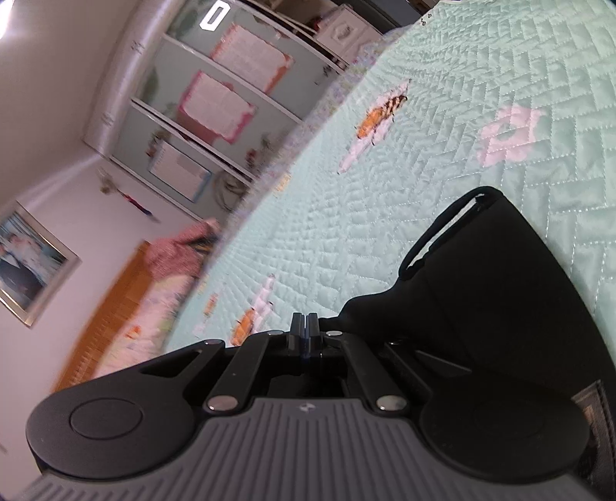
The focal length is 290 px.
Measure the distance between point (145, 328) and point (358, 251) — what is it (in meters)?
1.339

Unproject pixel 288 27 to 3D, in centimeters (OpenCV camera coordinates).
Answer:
(-17.9, -178.3, 173.6)

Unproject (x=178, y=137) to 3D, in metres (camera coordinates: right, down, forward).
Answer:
(-1.262, -1.110, 2.369)

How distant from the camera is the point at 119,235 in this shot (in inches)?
85.23

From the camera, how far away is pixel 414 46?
1.144 feet

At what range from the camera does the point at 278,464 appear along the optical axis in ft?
0.142

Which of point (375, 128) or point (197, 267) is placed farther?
point (197, 267)

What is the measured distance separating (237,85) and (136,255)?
162.8 cm

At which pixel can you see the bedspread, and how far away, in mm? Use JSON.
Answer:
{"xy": [385, 231], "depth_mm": 173}

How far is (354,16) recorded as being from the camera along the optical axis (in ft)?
5.243

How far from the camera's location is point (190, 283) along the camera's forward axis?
59.01 inches

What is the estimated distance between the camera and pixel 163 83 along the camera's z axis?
2032 millimetres

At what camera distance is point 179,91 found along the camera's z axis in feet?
6.852

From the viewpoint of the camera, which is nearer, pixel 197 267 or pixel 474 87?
pixel 474 87

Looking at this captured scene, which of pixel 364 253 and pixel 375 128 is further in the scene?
pixel 375 128

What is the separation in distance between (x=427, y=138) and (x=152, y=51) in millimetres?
2836

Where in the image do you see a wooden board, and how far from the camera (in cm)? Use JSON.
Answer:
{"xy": [103, 316], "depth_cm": 153.8}

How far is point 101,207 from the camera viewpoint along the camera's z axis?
7.105 feet

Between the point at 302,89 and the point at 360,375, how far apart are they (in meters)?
2.418
